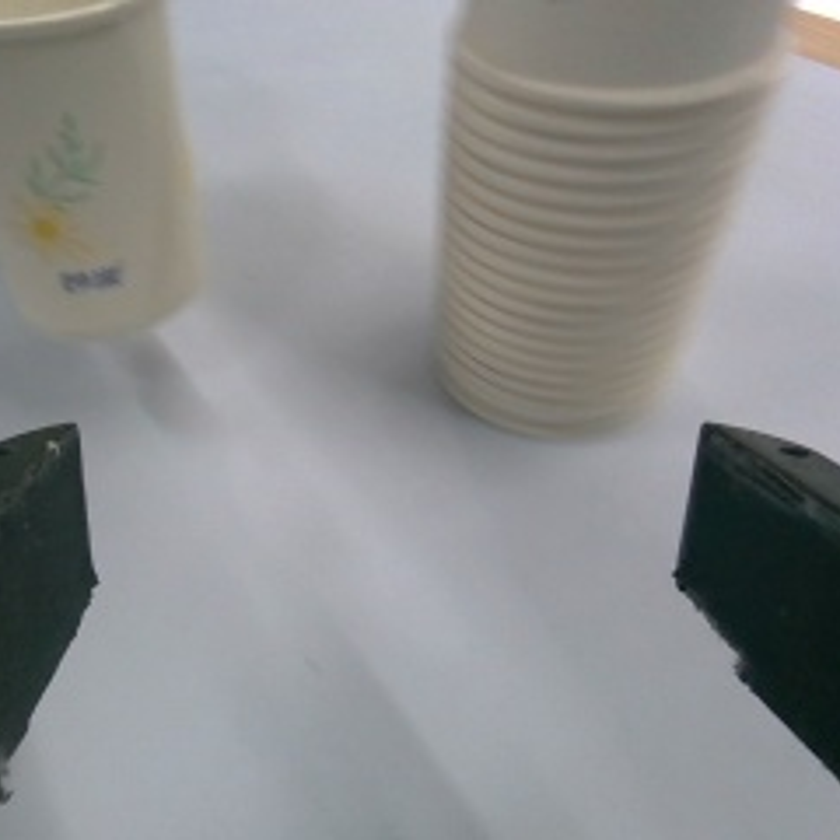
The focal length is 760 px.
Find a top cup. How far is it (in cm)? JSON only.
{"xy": [561, 43], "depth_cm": 14.3}
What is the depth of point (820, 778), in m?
0.15
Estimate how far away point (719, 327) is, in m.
0.24
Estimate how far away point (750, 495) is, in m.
0.08
